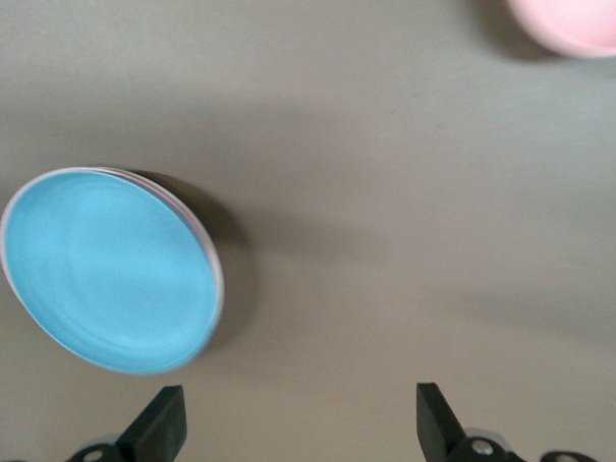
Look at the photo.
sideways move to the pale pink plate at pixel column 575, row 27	Right: 179 millimetres.
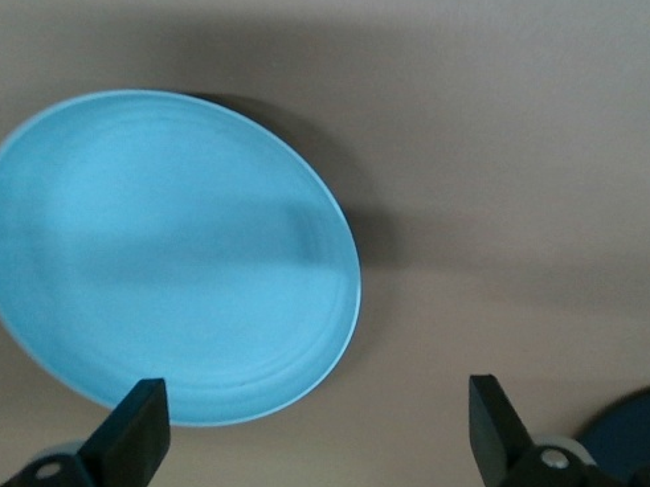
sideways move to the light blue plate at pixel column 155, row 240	Left: 98 millimetres.
